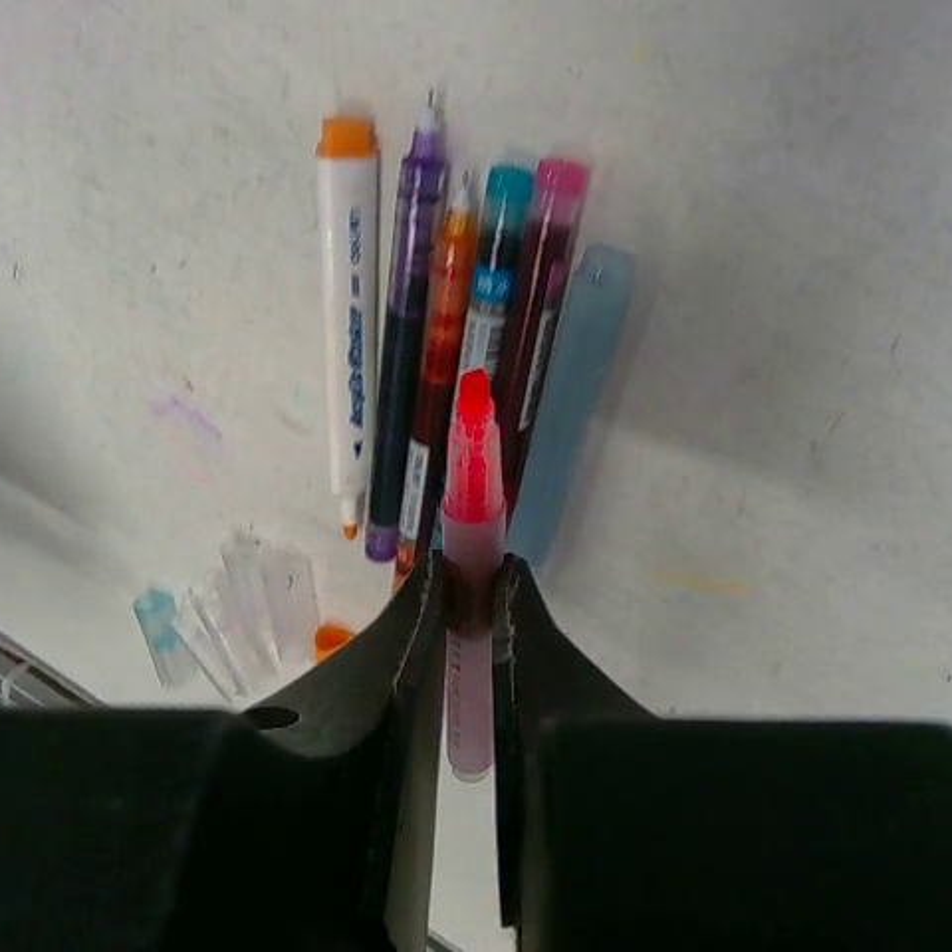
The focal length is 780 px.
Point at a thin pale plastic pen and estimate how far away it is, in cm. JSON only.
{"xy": [475, 514], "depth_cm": 13.1}
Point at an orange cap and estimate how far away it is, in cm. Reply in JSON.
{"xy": [346, 133], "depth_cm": 16.2}
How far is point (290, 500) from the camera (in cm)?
23.6
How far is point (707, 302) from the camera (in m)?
0.156
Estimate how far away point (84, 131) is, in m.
0.199
